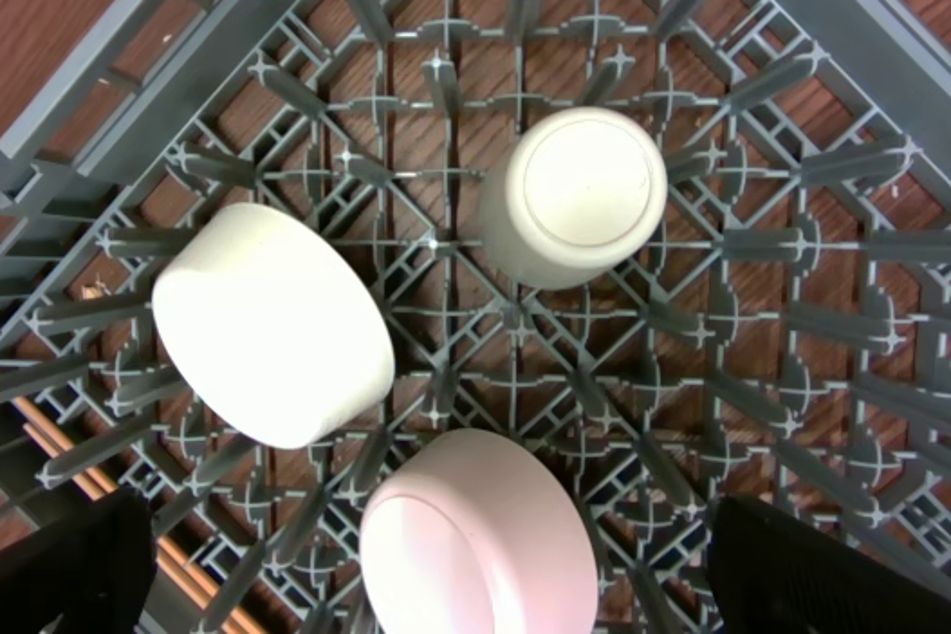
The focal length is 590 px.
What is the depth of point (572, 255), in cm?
21.5
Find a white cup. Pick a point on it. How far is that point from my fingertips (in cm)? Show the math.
Where the fingertips would meet: pixel (428, 521), depth ≈ 9.5 cm
White cup: pixel (273, 329), depth ≈ 23.2 cm
Forward = object depth − fingertip depth = 23.2 − 9.5 = 13.7 cm
Right of the fingertips ≈ -6.2 cm
Down from the fingertips ≈ -2.6 cm
Total distance = √(forward² + right² + down²) = √(13.7² + (-6.2)² + (-2.6)²) = 15.3 cm
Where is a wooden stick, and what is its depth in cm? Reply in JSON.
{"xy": [44, 432], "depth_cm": 35.4}
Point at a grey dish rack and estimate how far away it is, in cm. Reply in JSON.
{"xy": [545, 369], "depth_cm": 33.8}
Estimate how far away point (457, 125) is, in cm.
33.4
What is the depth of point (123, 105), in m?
0.284
